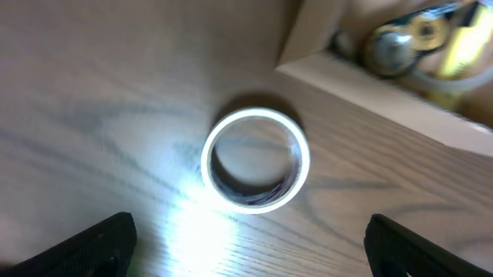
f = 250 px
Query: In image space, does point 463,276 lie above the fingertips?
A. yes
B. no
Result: B
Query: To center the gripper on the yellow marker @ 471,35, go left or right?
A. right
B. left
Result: A
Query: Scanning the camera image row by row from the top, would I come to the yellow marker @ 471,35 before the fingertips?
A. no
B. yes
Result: B
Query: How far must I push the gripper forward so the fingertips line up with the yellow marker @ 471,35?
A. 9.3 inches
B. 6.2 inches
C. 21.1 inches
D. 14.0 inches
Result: B
